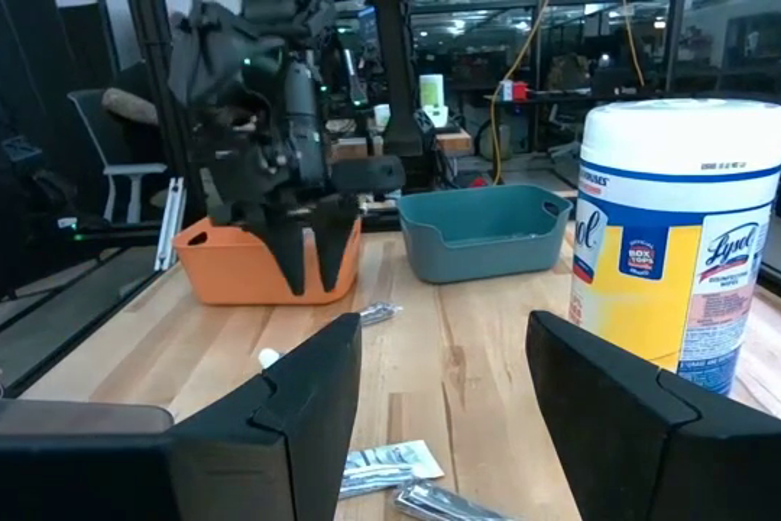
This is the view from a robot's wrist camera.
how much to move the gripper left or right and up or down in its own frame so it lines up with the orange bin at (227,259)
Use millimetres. left: 205, down: 115
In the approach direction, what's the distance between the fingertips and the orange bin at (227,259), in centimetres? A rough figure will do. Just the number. 37
